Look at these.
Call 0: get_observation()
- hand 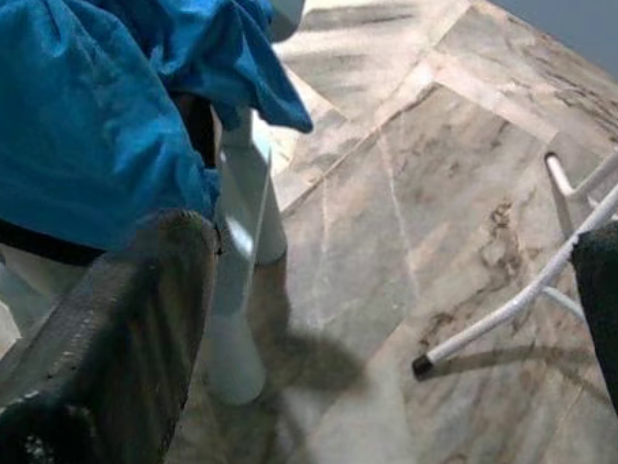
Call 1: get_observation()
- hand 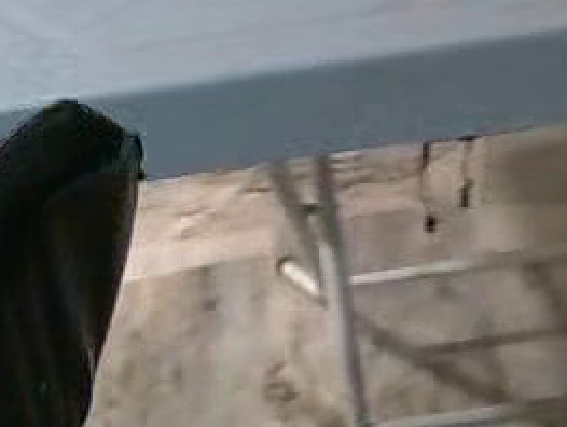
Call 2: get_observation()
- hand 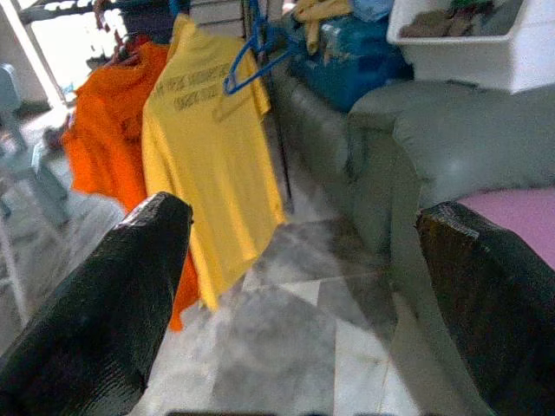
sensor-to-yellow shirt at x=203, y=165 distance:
29.4 inches
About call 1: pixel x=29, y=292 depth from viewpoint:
3.0 inches
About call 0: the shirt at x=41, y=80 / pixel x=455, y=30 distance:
47.7 inches
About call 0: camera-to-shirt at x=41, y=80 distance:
11.7 inches
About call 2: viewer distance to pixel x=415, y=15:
35.6 inches
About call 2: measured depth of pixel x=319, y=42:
43.6 inches
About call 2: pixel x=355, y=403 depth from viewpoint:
31.6 inches
